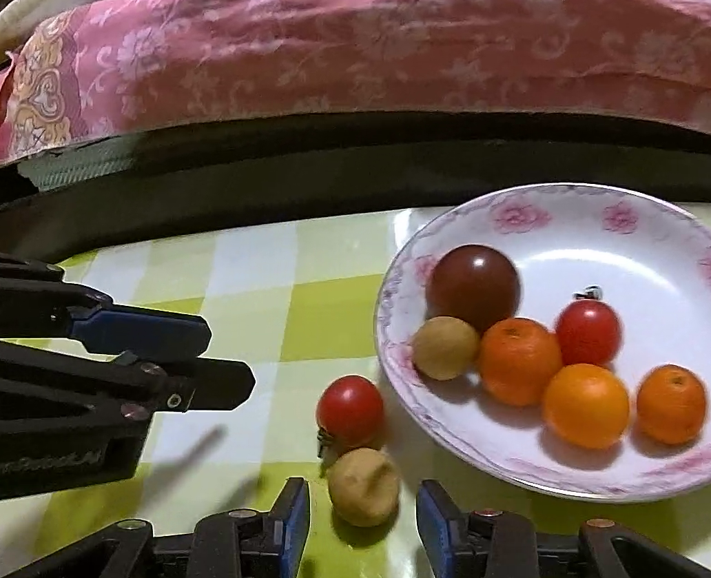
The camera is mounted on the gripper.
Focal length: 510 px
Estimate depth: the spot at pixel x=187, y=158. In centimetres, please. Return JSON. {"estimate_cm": 33.9}
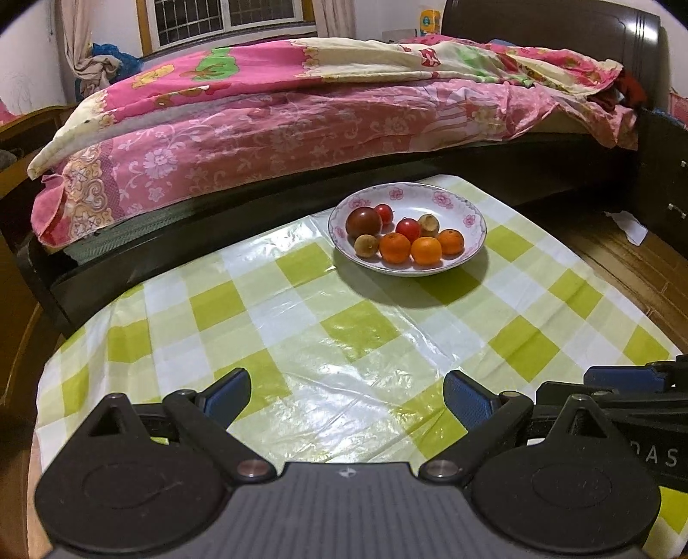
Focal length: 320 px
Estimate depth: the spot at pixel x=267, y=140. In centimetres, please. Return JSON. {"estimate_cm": 36.2}
